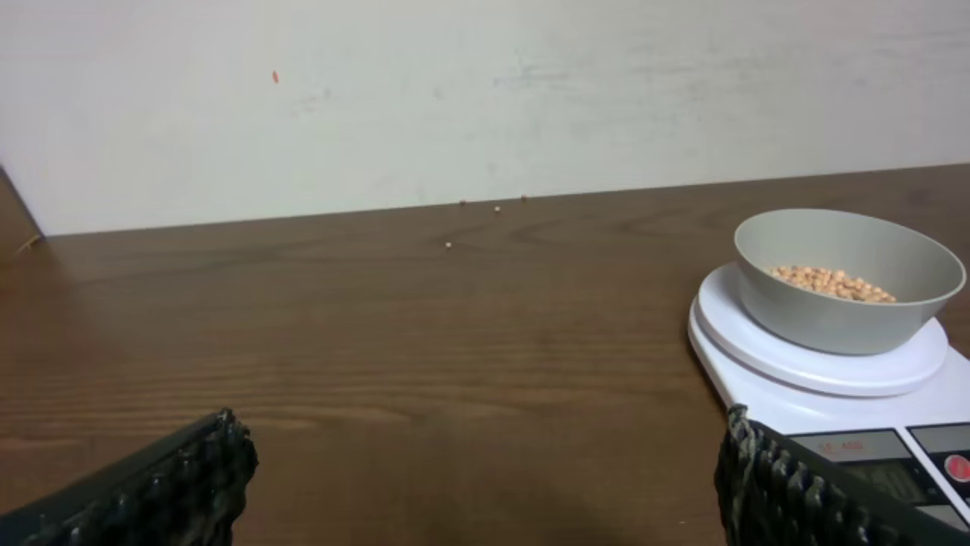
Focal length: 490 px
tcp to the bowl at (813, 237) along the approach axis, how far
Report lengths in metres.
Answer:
0.254 metres
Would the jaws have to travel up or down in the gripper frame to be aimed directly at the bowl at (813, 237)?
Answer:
down
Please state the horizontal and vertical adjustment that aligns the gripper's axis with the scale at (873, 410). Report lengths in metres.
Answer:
0.214 metres right; 0.115 metres down
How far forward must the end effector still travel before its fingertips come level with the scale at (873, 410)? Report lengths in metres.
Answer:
0.139 metres
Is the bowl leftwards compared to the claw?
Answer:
nope
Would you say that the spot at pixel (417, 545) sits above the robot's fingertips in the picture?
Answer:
nope
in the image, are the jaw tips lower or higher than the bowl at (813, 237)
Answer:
lower
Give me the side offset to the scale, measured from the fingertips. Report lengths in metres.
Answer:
0.214 metres right
